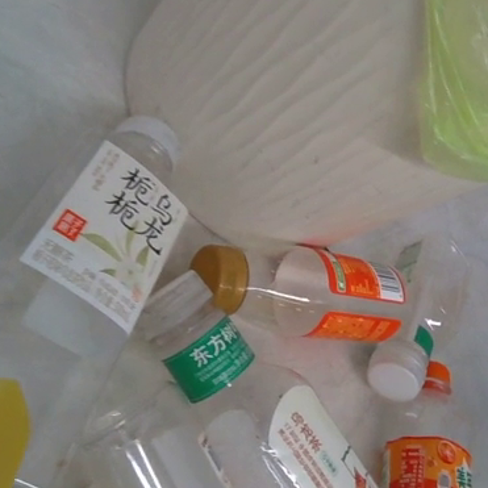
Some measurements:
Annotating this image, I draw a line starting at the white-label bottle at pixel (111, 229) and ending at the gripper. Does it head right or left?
right
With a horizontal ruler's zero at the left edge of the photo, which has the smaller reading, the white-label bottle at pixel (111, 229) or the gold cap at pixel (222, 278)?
the white-label bottle
